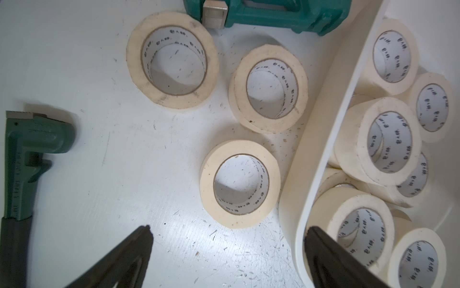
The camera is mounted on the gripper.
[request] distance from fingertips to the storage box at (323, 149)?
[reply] approximately 6 inches
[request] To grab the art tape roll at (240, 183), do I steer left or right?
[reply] right
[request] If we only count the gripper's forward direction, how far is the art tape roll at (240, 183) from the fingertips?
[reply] approximately 6 inches
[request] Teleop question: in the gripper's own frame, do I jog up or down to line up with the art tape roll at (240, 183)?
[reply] down
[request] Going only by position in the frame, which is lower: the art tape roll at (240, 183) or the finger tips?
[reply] the finger tips
